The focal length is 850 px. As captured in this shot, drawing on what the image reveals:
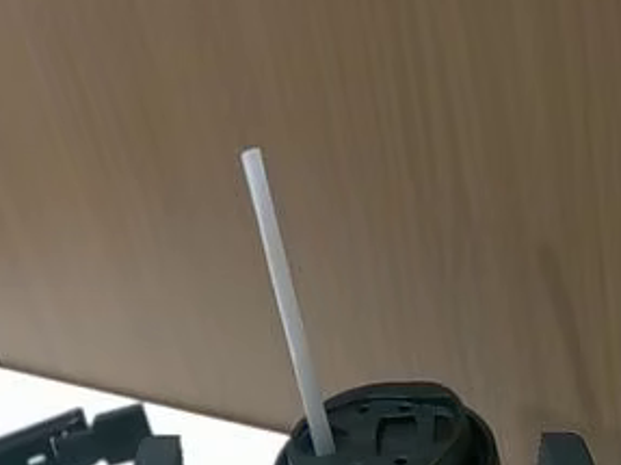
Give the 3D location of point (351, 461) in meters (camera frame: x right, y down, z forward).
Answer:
(0.016, 0.090, 0.330)

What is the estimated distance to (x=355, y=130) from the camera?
0.410 m

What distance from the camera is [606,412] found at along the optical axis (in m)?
0.400

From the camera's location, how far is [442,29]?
0.363 meters

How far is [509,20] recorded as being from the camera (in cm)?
34.6

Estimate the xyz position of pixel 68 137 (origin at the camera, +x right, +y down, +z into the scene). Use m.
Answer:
(-0.150, -0.059, 0.531)

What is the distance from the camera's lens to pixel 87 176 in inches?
21.15

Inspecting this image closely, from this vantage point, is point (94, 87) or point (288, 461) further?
point (94, 87)

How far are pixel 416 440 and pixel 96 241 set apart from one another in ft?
0.993

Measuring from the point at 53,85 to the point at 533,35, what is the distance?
300mm

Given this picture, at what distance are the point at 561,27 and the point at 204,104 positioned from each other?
7.68 inches

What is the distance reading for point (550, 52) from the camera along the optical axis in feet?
1.121

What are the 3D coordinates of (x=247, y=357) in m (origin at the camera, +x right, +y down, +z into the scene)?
(-0.039, 0.079, 0.529)

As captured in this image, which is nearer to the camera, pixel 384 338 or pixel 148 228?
pixel 384 338

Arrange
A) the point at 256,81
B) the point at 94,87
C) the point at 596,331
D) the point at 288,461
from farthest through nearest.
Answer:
the point at 94,87 → the point at 256,81 → the point at 596,331 → the point at 288,461

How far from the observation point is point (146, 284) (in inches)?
21.73

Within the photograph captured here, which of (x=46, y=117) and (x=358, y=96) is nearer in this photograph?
(x=358, y=96)

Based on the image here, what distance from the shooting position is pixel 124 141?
0.503 metres

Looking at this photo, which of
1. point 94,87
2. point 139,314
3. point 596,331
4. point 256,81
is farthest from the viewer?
point 139,314

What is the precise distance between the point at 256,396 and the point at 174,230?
0.120m

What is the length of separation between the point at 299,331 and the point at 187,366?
25.1 centimetres

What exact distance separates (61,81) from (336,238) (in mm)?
197

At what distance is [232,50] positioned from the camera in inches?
16.93
